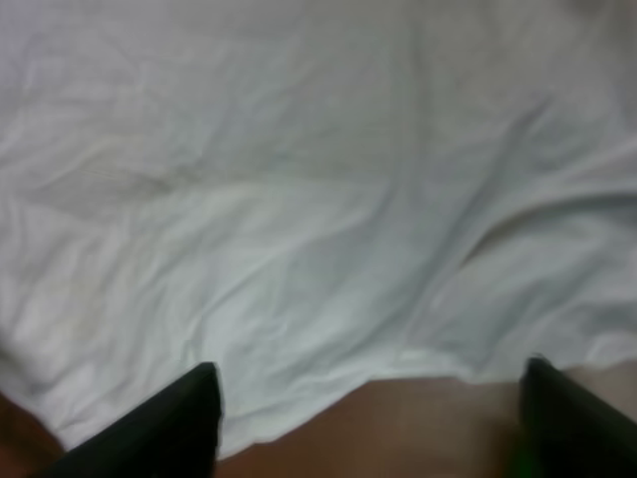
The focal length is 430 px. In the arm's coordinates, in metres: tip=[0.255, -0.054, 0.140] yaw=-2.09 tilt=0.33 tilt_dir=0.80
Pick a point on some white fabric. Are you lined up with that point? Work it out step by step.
White fabric: pixel (320, 193)
Spot straight below the gripper: (458, 210)
Offset right in the picture ≈ -0.082 m
Offset up in the picture ≈ 0.002 m
Picture right, in the arm's axes = (cos(yaw), sin(yaw)) = (cos(-2.09), sin(-2.09)) = (-0.496, -0.868)
Picture up, in the arm's axes = (-sin(yaw), cos(yaw)) = (0.868, -0.496)
Move = offset right × picture right + offset up × picture up = -0.082 × (-0.496, -0.868) + 0.002 × (0.868, -0.496) = (0.042, 0.070) m
Goal = tip + move = (0.255, -0.054) + (0.042, 0.070) = (0.297, 0.016) m
Length of the move = √(0.042² + 0.070²) = 0.082 m
Lined up (within 0.02 m)? 0.082 ≥ 0.02, so no
